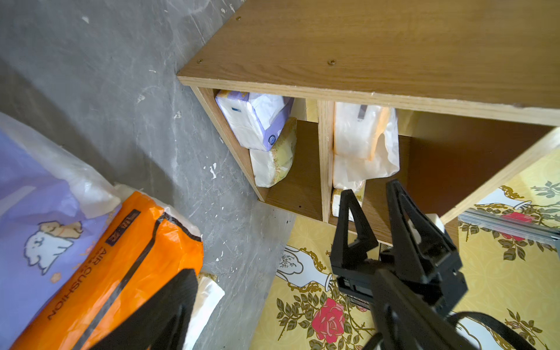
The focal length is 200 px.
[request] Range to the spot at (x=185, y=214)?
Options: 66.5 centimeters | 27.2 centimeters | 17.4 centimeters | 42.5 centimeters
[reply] 27.2 centimeters
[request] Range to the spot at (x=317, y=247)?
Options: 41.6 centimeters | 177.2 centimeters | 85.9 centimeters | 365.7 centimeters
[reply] 85.9 centimeters
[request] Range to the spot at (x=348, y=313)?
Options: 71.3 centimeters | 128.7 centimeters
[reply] 71.3 centimeters
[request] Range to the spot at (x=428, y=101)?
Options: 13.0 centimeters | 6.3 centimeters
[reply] 13.0 centimeters
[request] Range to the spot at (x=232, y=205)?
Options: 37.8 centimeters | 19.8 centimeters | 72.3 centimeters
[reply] 37.8 centimeters
